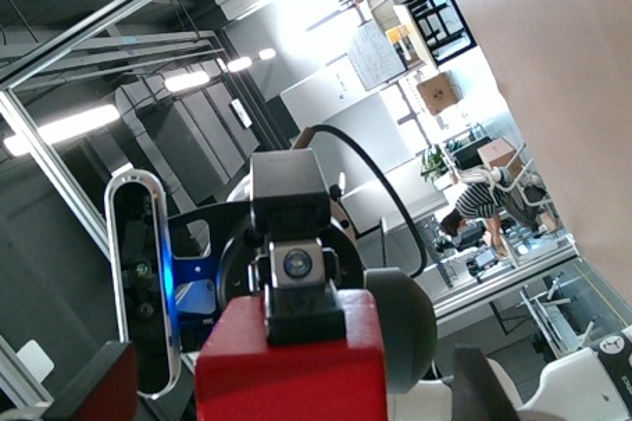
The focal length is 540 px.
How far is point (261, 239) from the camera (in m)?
0.264
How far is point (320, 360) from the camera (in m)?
0.124
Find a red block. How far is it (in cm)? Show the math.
Location: (293, 416)
Endpoints: (198, 402), (385, 390)
Apparent size = √((385 - 198)² + (402 - 390)²) = 187 px
Physical size ≈ 4.4 cm
Depth = focal length · physical size / apparent size = 540 · 4.4 / 187 = 12.7 cm
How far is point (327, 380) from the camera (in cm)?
12.4
